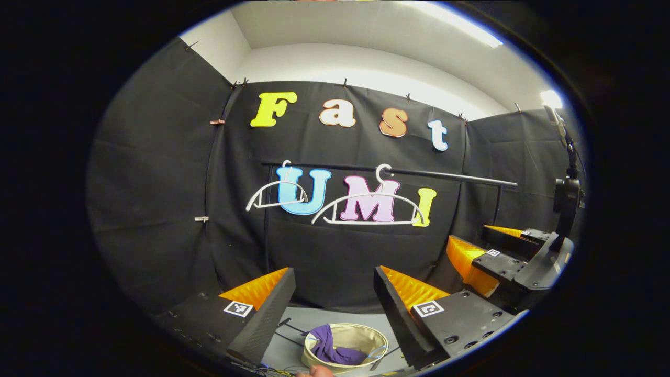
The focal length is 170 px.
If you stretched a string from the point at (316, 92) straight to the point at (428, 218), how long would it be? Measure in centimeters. about 129.0 centimeters
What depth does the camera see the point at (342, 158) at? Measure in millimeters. about 1028 millimeters
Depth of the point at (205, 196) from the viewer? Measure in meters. about 0.909 meters
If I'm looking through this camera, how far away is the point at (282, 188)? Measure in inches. about 39.3 inches
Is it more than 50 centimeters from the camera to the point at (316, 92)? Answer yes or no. yes
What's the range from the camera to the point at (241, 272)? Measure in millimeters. about 1020 millimeters
